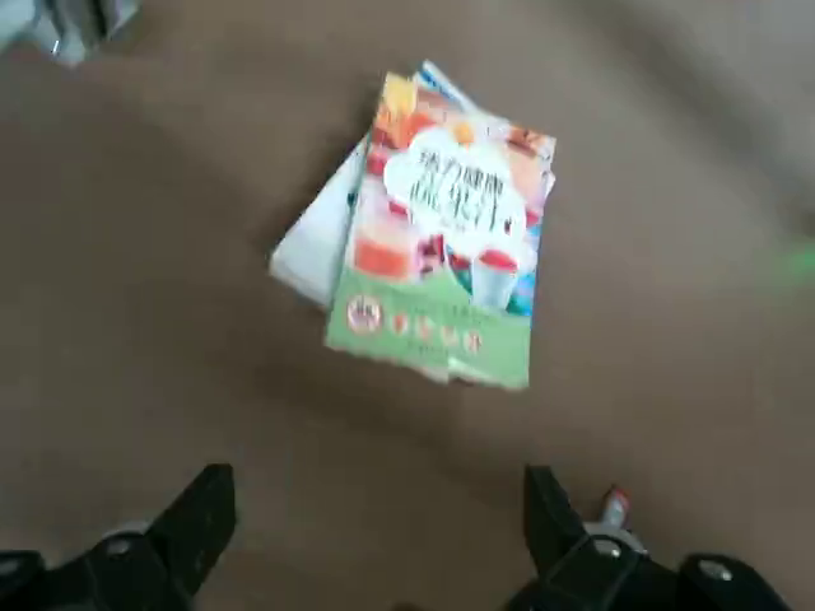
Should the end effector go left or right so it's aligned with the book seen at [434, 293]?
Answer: Right.
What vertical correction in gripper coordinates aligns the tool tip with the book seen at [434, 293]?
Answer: 3.3 cm up.
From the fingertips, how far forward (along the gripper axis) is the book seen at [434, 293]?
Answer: Roughly 26.6 cm.
